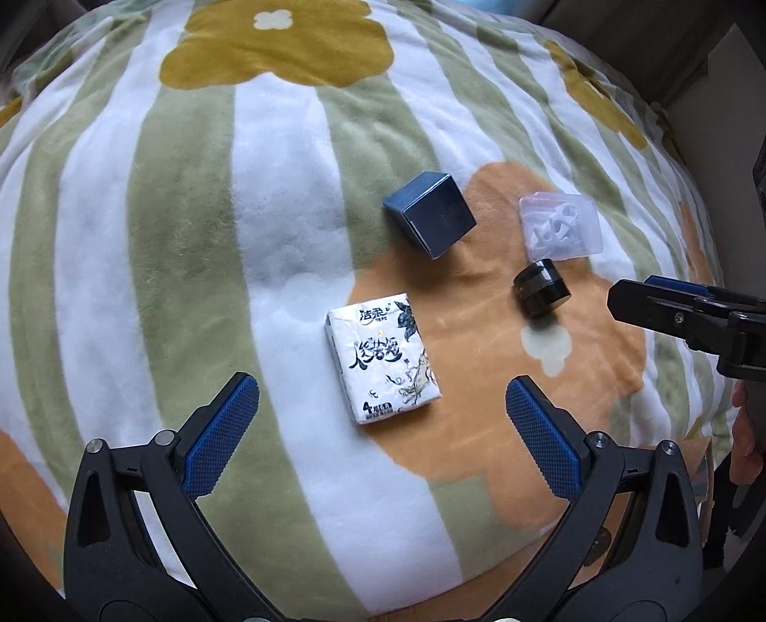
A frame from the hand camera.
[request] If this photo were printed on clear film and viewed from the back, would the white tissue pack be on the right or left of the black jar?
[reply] right
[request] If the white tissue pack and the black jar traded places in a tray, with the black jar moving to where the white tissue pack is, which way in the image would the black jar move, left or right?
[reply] left
